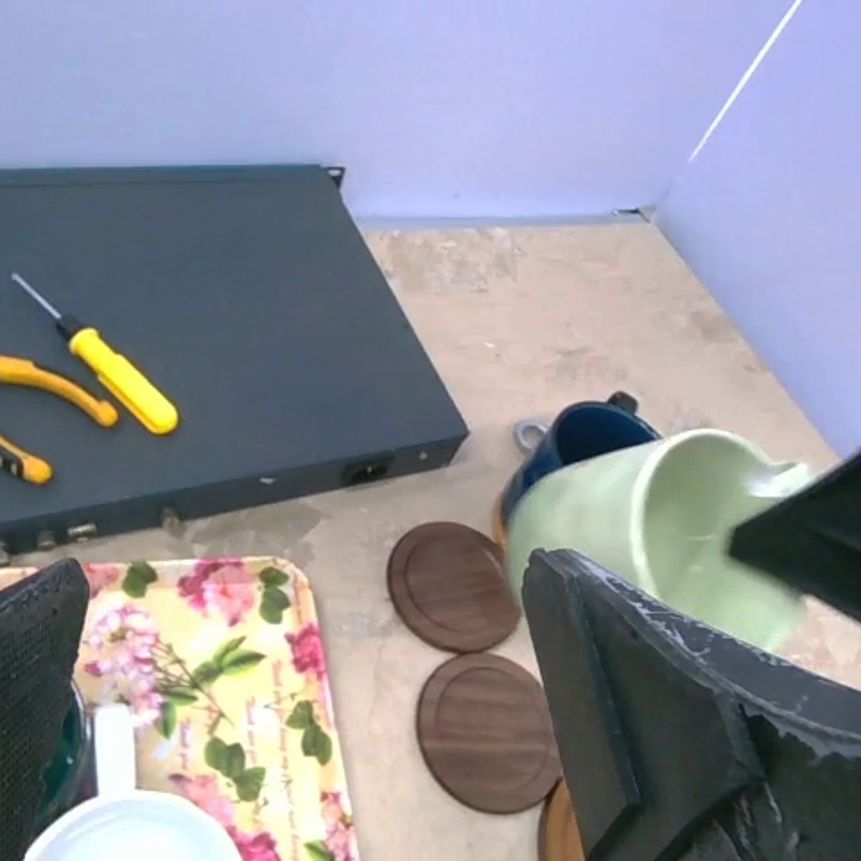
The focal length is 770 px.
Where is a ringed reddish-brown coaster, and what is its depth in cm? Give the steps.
Location: (488, 745)
Opposite edges: (465, 654), (504, 813)
Span in pixels = √((504 − 465)² + (813 − 654)²) = 164 px
True span ≈ 8.7 cm
Depth = focal length × true span ÷ span in pixels = 770 × 8.7 ÷ 164 = 40.8 cm
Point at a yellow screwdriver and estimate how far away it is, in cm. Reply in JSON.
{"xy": [117, 375], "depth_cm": 44.8}
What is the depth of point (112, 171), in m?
0.58
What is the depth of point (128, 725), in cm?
31.5
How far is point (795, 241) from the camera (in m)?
0.73
